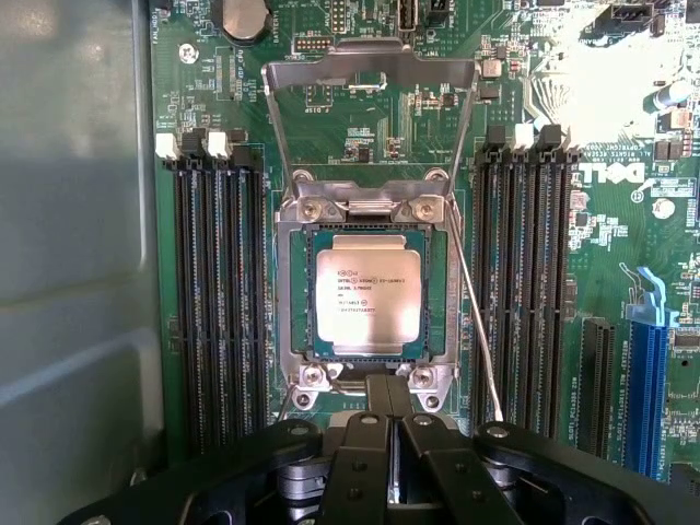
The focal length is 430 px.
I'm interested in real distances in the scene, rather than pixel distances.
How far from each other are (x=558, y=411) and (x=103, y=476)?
183 millimetres

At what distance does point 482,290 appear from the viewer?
177mm

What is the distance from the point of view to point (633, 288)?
0.583 feet

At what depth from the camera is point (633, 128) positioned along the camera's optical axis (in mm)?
171

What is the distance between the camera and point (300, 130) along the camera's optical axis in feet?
0.581

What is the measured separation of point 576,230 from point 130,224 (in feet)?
0.592

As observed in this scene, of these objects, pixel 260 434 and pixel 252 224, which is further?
pixel 252 224

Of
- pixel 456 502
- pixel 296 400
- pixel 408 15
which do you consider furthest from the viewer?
pixel 296 400

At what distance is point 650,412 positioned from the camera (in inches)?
6.81

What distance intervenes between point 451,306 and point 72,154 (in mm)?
146

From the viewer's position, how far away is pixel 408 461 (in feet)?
0.338

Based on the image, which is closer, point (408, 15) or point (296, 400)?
point (408, 15)

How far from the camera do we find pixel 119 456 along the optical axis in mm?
168

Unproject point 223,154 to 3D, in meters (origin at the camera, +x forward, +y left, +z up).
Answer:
(0.163, 0.048, 0.043)

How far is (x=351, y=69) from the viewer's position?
11.9 centimetres

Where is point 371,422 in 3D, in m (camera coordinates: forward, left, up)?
(0.111, -0.006, -0.040)

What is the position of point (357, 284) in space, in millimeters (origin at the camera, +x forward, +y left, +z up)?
(174, -3, -7)

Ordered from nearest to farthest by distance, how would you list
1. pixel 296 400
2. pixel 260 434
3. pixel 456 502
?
pixel 456 502
pixel 260 434
pixel 296 400

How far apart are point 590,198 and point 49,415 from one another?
20.8 cm

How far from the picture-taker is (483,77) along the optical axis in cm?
17.2

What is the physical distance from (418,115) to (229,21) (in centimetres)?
8.4

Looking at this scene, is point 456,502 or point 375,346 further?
point 375,346

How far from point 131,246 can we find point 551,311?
6.78 inches
